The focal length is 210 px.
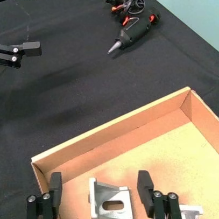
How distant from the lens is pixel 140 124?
274 mm

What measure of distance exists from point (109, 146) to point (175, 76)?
0.146 meters

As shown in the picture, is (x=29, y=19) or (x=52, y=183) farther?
(x=29, y=19)

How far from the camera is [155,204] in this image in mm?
138

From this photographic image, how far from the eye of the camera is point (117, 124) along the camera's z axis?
24.3cm

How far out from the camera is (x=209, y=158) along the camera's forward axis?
26.1 centimetres

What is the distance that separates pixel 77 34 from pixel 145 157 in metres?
0.236

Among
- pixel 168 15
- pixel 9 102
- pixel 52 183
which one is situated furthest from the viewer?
pixel 168 15

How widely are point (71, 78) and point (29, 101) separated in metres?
0.069

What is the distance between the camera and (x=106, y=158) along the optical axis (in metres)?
0.254

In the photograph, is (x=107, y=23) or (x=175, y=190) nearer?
(x=175, y=190)

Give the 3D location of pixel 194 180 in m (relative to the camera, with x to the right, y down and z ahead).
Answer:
(0.092, 0.079, 0.247)

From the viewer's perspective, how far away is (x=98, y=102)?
29.5 cm

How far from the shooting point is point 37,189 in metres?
0.232

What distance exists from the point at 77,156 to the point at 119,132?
59mm

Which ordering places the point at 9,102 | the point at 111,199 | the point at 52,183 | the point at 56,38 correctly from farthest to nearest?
the point at 56,38 → the point at 9,102 → the point at 111,199 → the point at 52,183

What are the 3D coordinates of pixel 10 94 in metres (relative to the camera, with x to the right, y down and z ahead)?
(-0.144, -0.022, 0.294)

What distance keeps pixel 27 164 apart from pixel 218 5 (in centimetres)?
64.6

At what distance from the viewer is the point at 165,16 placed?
390 mm

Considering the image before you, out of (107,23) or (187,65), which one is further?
(107,23)

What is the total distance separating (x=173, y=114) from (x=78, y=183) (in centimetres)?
14.9

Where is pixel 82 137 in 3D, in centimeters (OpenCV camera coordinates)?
(-3.0, 3.0, 22.6)

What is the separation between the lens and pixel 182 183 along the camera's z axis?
0.804ft
